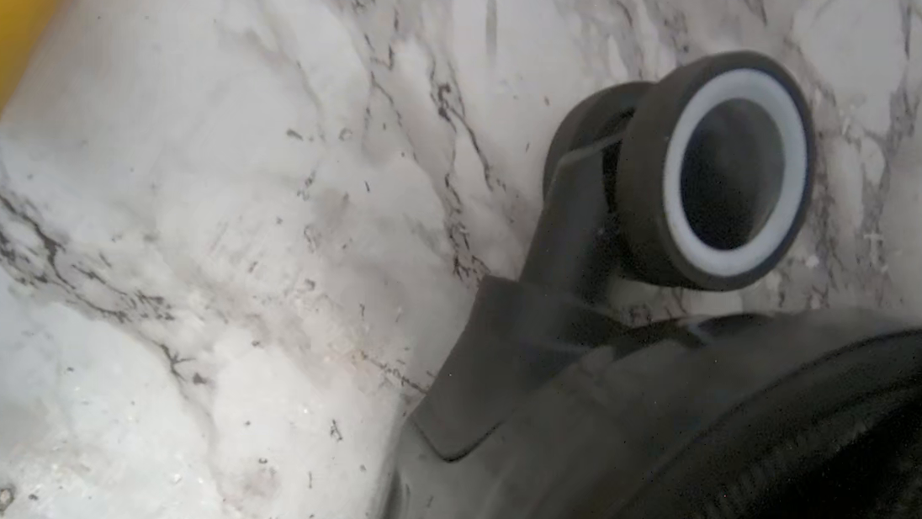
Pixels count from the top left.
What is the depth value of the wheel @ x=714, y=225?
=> It's 13.5 cm away.
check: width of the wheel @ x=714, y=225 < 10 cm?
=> Yes
